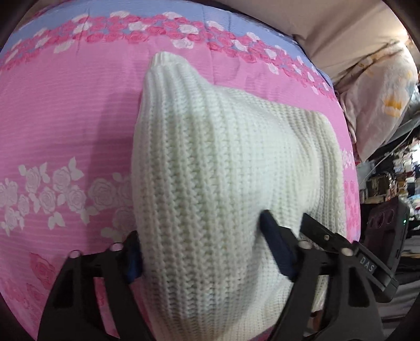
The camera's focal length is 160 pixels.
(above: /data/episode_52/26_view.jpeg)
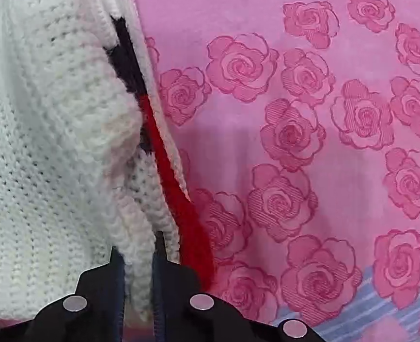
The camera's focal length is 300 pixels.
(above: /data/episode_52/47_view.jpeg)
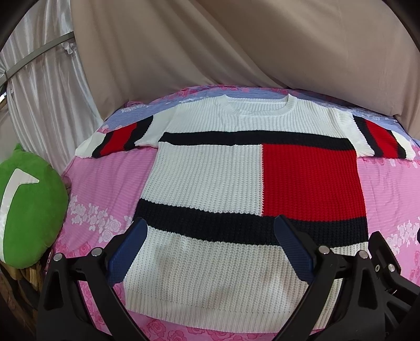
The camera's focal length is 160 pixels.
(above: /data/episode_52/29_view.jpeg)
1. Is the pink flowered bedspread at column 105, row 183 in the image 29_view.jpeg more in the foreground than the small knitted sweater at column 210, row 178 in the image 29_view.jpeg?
Nope.
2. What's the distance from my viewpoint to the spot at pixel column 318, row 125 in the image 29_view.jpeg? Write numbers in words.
Thirteen inches.
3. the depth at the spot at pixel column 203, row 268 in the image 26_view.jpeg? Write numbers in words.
Three inches.
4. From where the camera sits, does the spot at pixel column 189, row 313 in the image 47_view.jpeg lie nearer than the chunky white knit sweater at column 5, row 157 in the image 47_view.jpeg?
Yep.
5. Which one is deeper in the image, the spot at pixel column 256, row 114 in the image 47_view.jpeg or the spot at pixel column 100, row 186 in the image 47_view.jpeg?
The spot at pixel column 256, row 114 in the image 47_view.jpeg.
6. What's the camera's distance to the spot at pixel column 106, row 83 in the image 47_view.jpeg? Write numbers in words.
Four inches.
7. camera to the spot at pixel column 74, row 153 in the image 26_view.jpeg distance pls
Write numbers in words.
Four inches.
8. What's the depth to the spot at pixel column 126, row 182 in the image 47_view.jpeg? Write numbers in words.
Four inches.
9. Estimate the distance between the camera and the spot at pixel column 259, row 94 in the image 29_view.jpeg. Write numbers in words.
Nineteen inches.
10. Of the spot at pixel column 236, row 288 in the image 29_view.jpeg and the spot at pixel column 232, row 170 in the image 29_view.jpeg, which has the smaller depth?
The spot at pixel column 236, row 288 in the image 29_view.jpeg.
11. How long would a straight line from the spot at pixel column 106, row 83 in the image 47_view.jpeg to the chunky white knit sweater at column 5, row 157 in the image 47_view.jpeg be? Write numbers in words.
Three inches.
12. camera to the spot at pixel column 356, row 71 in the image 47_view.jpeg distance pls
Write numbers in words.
Five inches.
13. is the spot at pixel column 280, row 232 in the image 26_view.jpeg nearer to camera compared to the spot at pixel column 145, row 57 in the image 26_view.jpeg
Yep.
